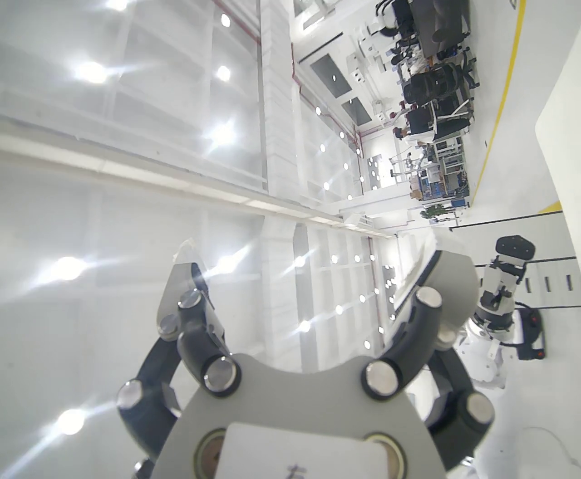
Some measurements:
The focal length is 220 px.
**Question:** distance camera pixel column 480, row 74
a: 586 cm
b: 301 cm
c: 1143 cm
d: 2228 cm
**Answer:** b

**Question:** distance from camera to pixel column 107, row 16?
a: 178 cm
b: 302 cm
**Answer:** b

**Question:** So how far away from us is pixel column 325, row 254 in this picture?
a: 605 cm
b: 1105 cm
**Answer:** a

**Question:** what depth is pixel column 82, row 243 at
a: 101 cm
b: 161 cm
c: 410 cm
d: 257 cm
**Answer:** d

